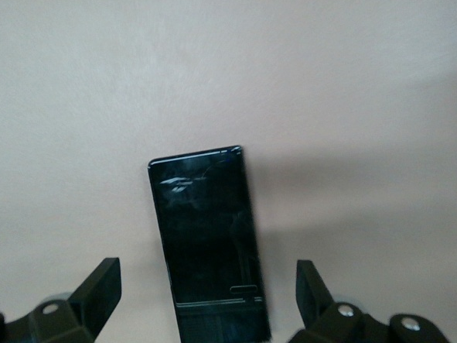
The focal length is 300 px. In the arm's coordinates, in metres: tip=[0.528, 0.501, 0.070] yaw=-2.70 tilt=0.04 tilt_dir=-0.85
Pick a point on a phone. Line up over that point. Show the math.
Phone: pixel (210, 242)
Spot straight below the gripper: (217, 228)
Error right in the picture ≈ -0.006 m
Error up in the picture ≈ -0.012 m
Picture right, in the arm's axes = (cos(yaw), sin(yaw)) = (cos(-2.70), sin(-2.70)) = (-0.904, -0.427)
Picture up, in the arm's axes = (-sin(yaw), cos(yaw)) = (0.427, -0.904)
Move = error right * picture right + error up * picture up = -0.006 * (-0.904, -0.427) + (-0.012) * (0.427, -0.904) = (0.000, 0.013) m
Target = tip + move = (0.528, 0.501) + (0.000, 0.013) = (0.528, 0.514) m
Distance to move = sqrt(0.000^2 + 0.013^2) = 0.013 m
Already lined up (within 0.02 m)? 0.013 < 0.02, so yes
